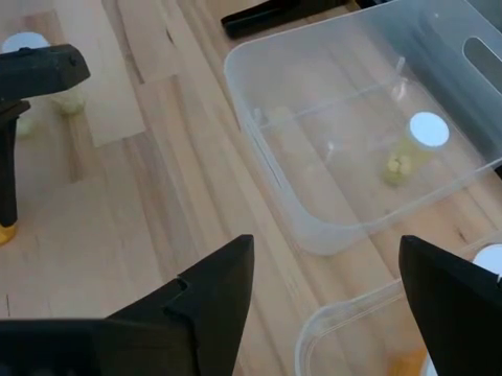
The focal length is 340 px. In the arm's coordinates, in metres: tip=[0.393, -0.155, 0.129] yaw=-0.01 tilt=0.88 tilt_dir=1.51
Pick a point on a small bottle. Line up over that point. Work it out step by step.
Small bottle: at (416, 146)
Where the gripper would land: (303, 316)
Gap right in the image ≈ 0.071 m
Gap up in the image ≈ 0.098 m
Image right, in the arm's axes = (cos(yaw), sin(yaw)) = (cos(-0.01), sin(-0.01)) = (1.000, -0.010)
Image up, in the arm's axes = (-sin(yaw), cos(yaw)) = (0.010, 1.000)
Move = gap right * image right + gap up * image up = 0.071 * (1.000, -0.010) + 0.098 * (0.010, 1.000) = (0.072, 0.097) m
New position = tip + move = (0.393, -0.155) + (0.072, 0.097) = (0.465, -0.058) m
Distance to move = sqrt(0.072^2 + 0.097^2) = 0.121 m
Already lined up (within 0.02 m)? 0.121 >= 0.02, so no
